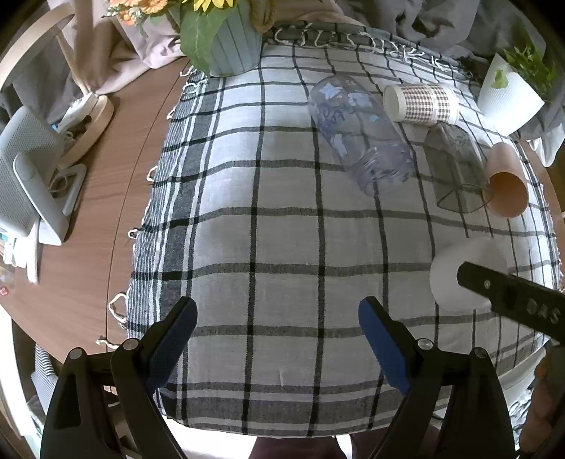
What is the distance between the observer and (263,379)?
0.511 feet

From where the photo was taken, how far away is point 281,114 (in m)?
0.25

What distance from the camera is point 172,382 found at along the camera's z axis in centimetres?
15.3

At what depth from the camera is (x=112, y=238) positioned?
208 mm

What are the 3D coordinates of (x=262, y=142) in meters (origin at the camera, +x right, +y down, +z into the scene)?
(-0.022, -0.097, 0.234)

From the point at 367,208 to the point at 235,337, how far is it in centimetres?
17.0

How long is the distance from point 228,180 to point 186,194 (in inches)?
1.84

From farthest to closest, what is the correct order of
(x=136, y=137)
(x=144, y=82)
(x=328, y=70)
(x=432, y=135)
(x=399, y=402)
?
(x=144, y=82), (x=328, y=70), (x=136, y=137), (x=432, y=135), (x=399, y=402)

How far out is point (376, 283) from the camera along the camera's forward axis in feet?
0.59

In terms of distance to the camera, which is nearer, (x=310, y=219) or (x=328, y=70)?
(x=310, y=219)

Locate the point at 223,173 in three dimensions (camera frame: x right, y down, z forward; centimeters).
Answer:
(-6.1, -5.8, 22.1)

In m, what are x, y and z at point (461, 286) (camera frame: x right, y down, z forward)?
(0.141, 0.042, 0.127)

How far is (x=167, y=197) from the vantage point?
8.47 inches

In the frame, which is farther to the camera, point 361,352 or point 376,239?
point 376,239

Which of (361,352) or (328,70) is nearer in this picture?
(361,352)

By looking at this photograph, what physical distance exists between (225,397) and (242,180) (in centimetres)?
20.9

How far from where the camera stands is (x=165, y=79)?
32.1 cm

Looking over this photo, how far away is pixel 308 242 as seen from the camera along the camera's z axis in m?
0.20

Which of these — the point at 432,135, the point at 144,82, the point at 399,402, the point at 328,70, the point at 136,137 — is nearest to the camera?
the point at 399,402

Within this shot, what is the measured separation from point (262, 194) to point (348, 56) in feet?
1.13

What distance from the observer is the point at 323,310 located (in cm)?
17.5

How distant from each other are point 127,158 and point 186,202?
14.9 centimetres

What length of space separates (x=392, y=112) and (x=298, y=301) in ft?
0.83
